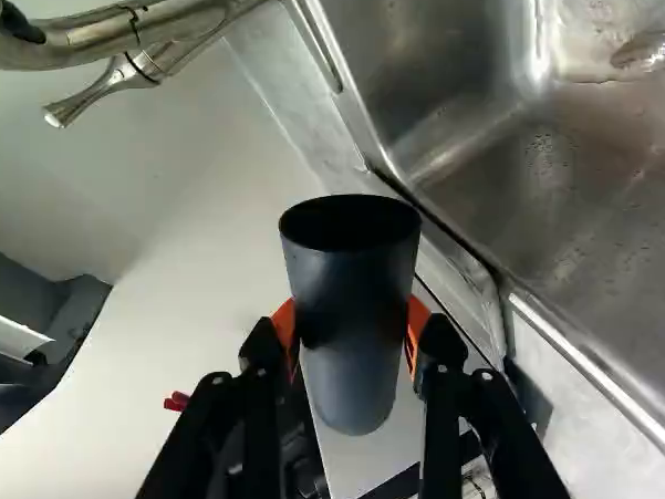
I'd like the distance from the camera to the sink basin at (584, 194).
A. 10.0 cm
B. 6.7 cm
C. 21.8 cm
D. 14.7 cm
C. 21.8 cm

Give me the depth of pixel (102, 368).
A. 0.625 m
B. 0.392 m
A. 0.625 m

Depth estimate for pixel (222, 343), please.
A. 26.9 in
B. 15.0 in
A. 26.9 in

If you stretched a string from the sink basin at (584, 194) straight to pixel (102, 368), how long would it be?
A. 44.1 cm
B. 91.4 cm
B. 91.4 cm

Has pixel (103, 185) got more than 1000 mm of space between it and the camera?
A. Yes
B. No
B. No

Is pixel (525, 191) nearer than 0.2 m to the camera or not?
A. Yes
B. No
B. No

